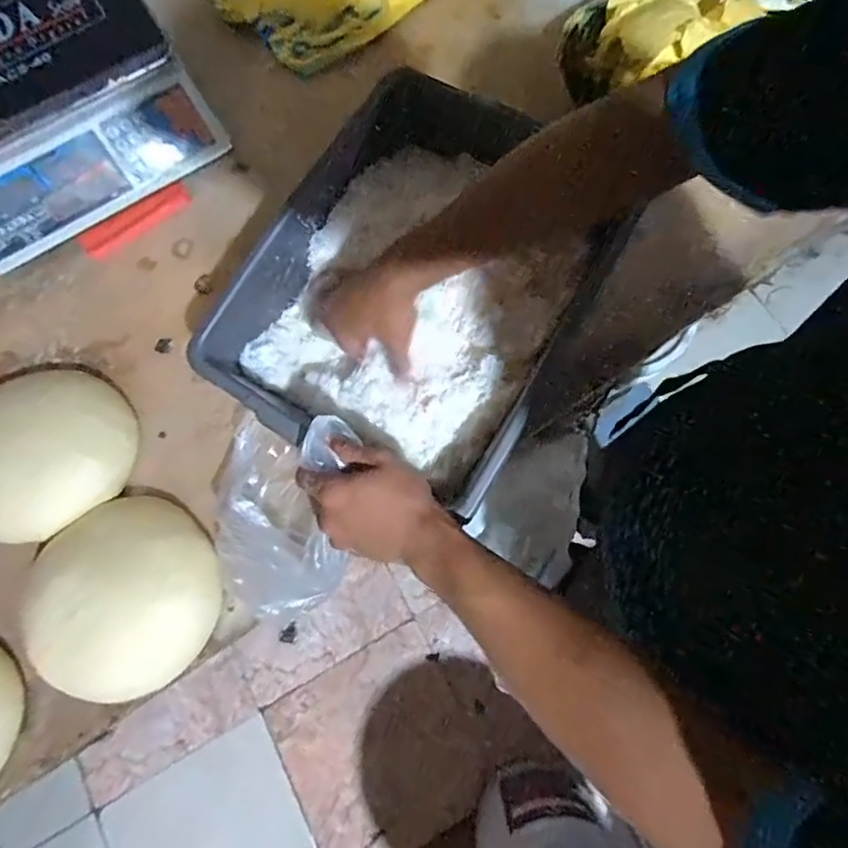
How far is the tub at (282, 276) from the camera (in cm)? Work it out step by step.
Opposite edges: (503, 103), (293, 446)
Actual span ≈ 41.1 cm
Span in the image = √((503 - 293)² + (446 - 103)²) = 402 px
Focal length ≈ 560 px
Distance = focal length × actual span / span in the image = 560 × 41.1 / 402 = 57.3 cm
